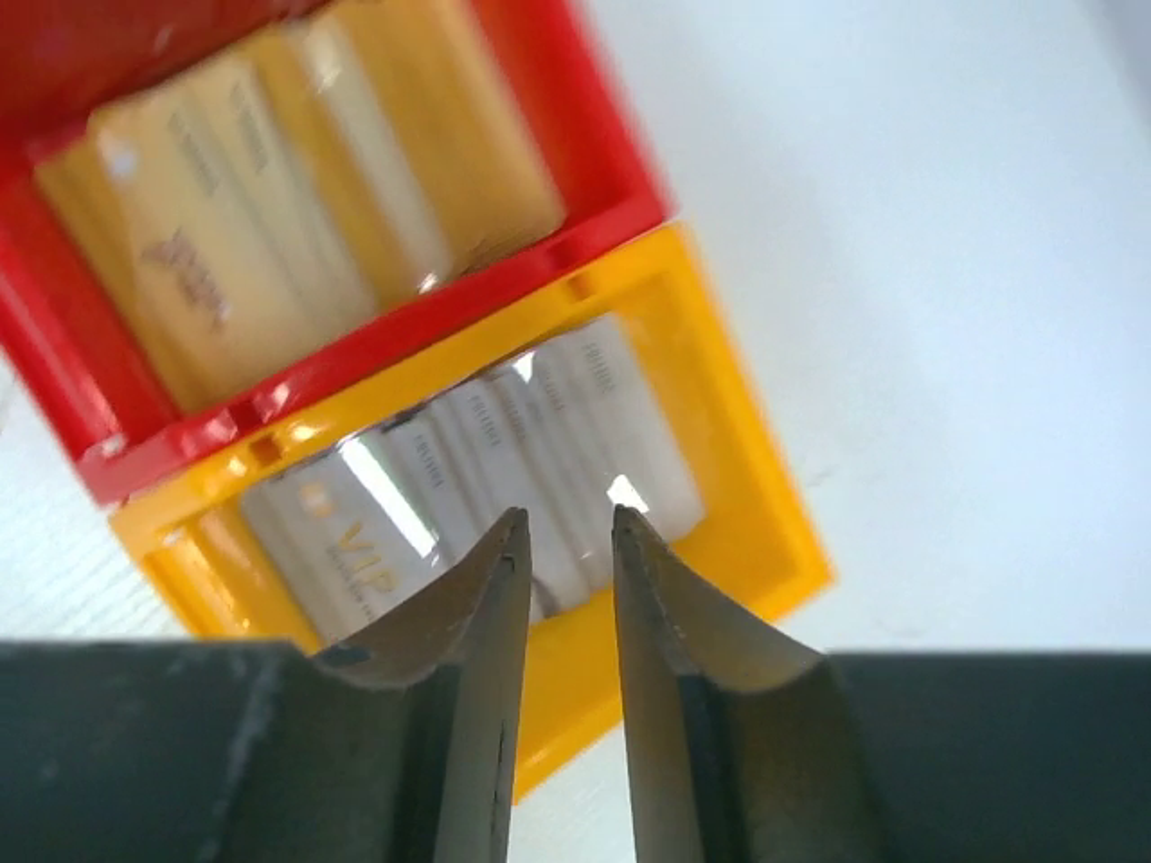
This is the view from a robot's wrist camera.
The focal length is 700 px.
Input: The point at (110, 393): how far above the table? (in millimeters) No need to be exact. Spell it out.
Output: thirty-nine millimetres
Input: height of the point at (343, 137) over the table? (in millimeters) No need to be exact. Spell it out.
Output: seventeen millimetres
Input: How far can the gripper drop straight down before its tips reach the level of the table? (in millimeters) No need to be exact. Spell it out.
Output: one hundred seventeen millimetres
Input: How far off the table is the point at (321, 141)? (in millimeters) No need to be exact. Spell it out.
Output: seventeen millimetres
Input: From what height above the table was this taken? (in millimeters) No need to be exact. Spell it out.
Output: two hundred sixty millimetres
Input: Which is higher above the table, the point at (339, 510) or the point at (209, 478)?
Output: the point at (209, 478)
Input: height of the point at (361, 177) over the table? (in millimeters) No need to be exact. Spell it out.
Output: seventeen millimetres
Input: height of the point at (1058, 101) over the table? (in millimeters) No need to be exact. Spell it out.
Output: zero millimetres
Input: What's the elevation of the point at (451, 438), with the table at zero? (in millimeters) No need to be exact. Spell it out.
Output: twenty-two millimetres
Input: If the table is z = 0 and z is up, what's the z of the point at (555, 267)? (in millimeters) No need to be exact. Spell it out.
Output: seventy-five millimetres
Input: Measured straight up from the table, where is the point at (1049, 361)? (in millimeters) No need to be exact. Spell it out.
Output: zero millimetres
